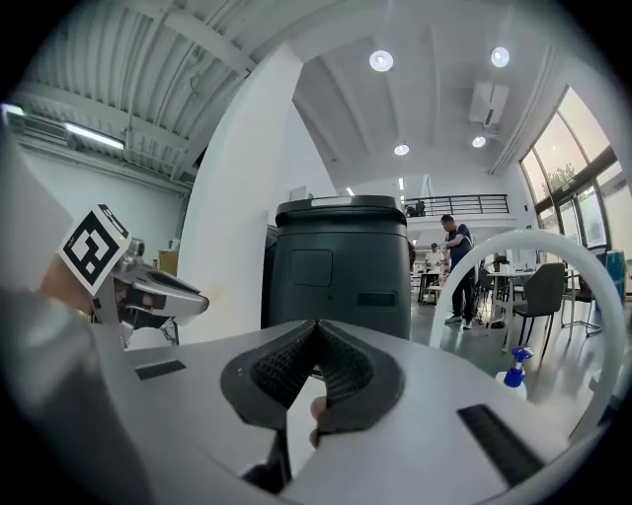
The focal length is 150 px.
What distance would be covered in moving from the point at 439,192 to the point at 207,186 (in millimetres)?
6703

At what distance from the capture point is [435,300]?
2945 mm

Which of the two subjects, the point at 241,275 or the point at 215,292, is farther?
the point at 241,275

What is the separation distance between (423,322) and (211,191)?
3.03 m

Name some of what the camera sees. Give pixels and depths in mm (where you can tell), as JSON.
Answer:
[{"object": "person", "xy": [457, 264]}, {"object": "dark bin", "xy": [341, 261], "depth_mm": 486}]

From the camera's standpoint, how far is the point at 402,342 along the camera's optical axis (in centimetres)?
6.8

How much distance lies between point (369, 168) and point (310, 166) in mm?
4108

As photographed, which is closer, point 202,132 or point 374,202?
point 374,202

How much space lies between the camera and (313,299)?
1.614ft

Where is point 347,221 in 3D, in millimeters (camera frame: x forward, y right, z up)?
(504, 102, 95)

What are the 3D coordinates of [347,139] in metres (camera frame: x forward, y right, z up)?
(4.568, 1.048, 3.886)

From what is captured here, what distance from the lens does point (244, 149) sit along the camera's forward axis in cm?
43.4

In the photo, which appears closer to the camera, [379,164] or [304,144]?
[304,144]

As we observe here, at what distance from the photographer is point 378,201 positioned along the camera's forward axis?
1.405ft

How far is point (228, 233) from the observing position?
404mm

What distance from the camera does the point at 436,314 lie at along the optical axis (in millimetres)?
165

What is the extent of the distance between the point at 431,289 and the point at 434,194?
3.81 metres

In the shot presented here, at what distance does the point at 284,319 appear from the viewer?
0.52 metres
